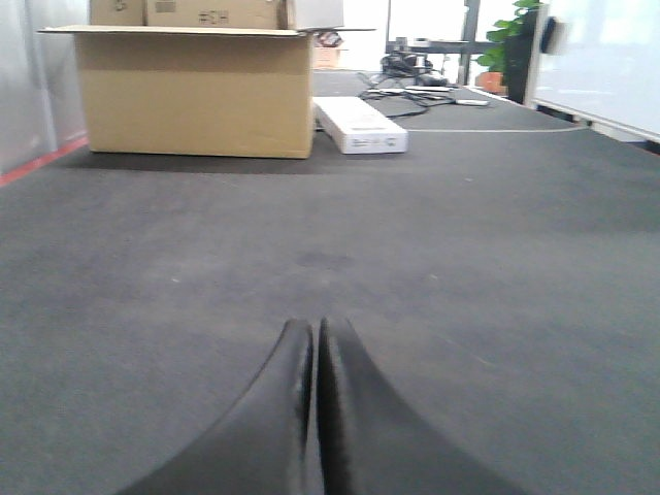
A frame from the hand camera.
depth at the box @ (197, 92): 100.7 centimeters
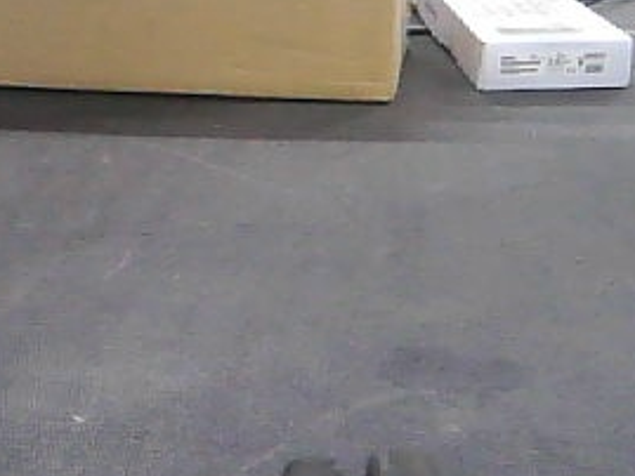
depth at the point at (633, 368): 54.0 centimeters
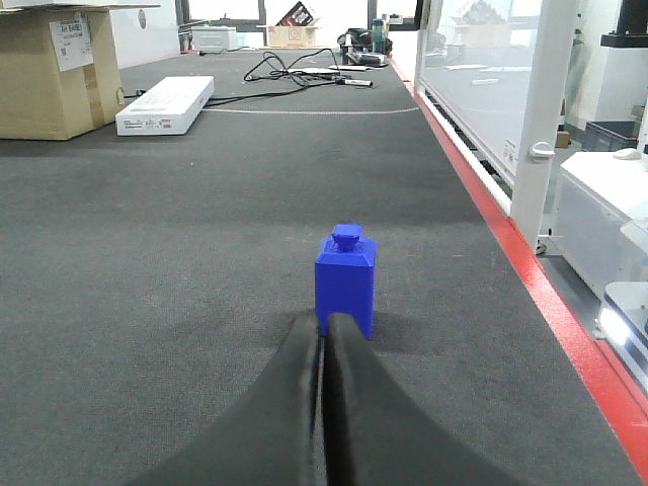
depth at the white post @ (546, 111): 58.2 centimeters
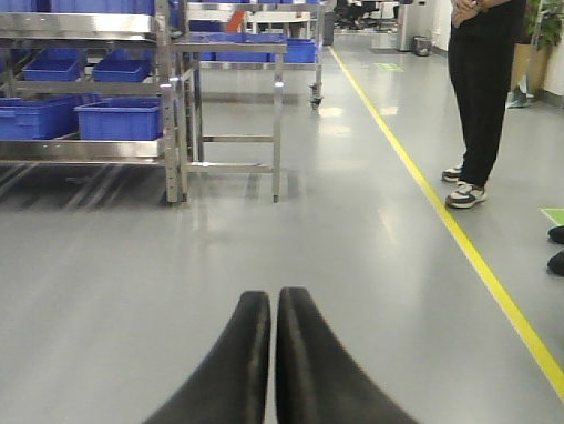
depth at the steel shelf rack @ (58, 24): 221.9 centimeters
